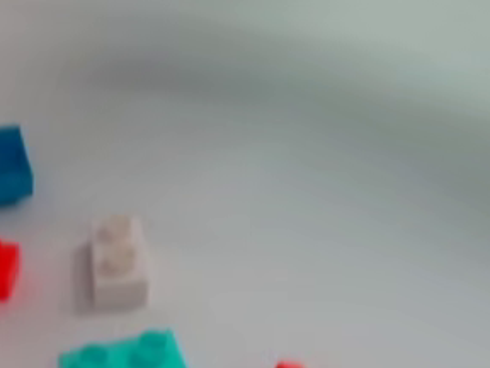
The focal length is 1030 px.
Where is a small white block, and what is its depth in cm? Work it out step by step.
Pixel: (118, 249)
Edge pixels: (118, 217), (121, 309)
Span in the image = √((121 − 118)² + (309 − 217)²) = 92 px
Actual span ≈ 3.0 cm
Depth = focal length × actual span / span in the image = 1030 × 3.0 / 92 = 33.6 cm
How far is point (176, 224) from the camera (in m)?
0.352
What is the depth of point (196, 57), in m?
0.457
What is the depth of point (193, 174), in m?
0.379
